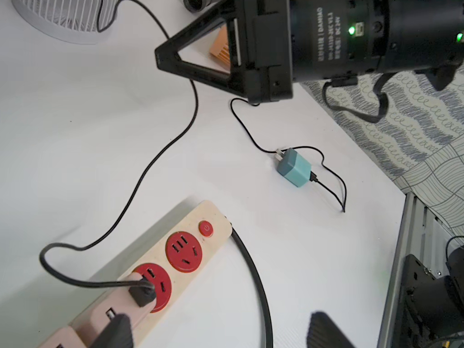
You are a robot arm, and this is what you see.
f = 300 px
How far ahead along the tool axis is the white desk fan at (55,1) from the TCP?
A) 48.0 in
B) 13.3 in
C) 25.3 in
Answer: B)
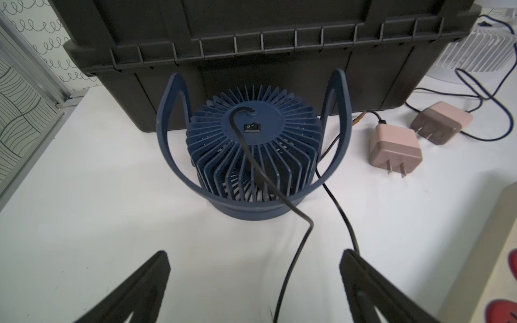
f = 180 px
How far ahead along the tool axis is the pink plug adapter at (395,153) from the TCP?
A) 4.1 in
B) 2.9 in
Answer: A)
